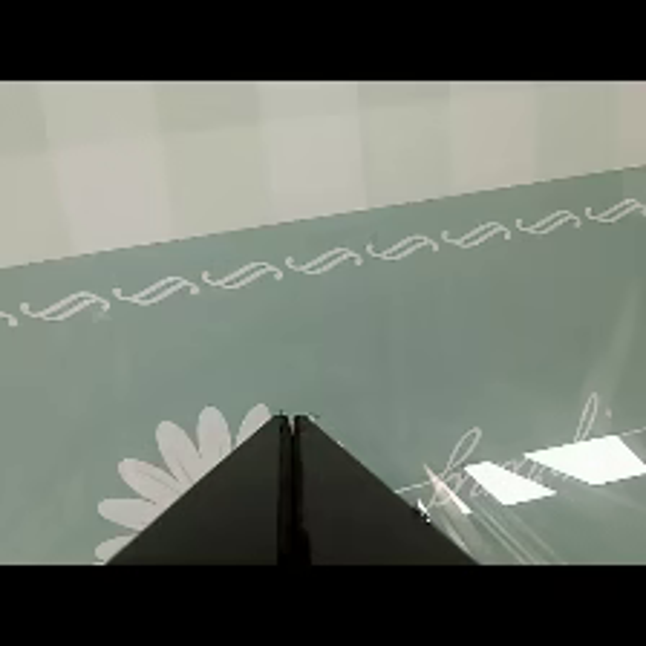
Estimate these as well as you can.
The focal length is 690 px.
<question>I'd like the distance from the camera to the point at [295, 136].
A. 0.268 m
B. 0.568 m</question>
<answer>A</answer>
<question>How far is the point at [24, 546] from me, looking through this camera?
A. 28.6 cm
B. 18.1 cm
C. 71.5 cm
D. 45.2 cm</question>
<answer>A</answer>
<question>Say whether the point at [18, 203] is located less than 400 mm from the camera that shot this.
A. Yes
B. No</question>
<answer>A</answer>
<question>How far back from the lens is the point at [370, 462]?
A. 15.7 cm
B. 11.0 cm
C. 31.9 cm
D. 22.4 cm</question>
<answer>C</answer>
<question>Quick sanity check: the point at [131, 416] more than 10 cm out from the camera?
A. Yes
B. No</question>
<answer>A</answer>
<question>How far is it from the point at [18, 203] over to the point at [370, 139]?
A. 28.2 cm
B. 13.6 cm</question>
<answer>B</answer>
